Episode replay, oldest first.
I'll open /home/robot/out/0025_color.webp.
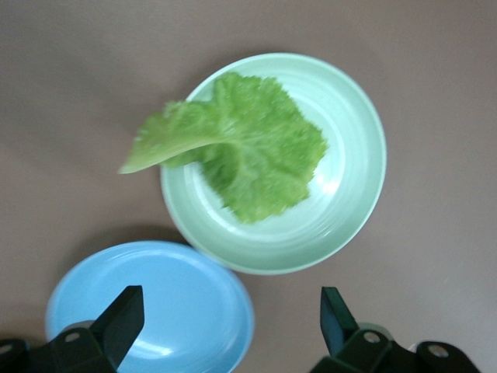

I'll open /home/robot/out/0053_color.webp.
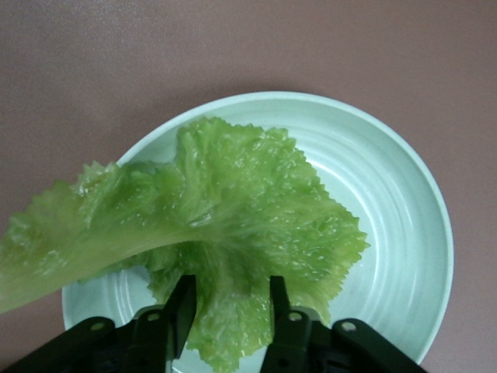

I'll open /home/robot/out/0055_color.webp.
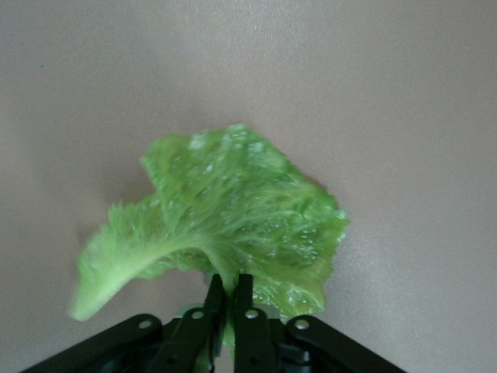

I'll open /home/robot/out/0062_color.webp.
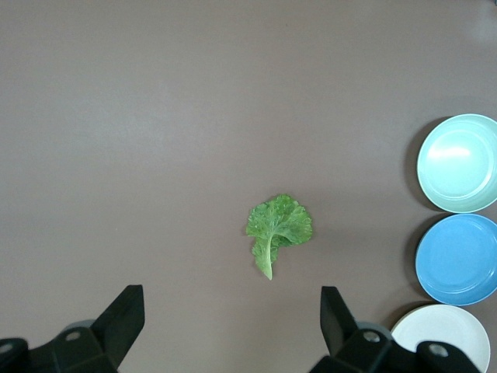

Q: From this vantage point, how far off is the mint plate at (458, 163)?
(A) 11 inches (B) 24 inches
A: (B) 24 inches
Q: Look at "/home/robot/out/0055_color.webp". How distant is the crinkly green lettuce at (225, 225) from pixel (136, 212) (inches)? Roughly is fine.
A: 2 inches
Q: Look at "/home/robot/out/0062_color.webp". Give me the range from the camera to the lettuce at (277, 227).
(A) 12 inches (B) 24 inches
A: (B) 24 inches
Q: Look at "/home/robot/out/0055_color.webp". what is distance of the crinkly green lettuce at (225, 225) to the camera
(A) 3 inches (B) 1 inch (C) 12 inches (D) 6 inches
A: (D) 6 inches
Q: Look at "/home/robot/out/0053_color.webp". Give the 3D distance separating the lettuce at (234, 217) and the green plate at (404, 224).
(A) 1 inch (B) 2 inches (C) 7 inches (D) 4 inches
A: (D) 4 inches
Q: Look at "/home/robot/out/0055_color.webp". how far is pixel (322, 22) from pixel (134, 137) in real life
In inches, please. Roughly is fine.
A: 5 inches
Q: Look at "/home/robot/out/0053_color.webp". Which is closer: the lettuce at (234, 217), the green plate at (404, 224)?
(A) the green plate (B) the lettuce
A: (B) the lettuce
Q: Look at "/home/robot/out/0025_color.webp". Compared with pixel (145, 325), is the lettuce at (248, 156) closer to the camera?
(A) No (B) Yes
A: (B) Yes
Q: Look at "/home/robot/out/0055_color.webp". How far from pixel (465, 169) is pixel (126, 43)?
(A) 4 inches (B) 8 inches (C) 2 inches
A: (B) 8 inches
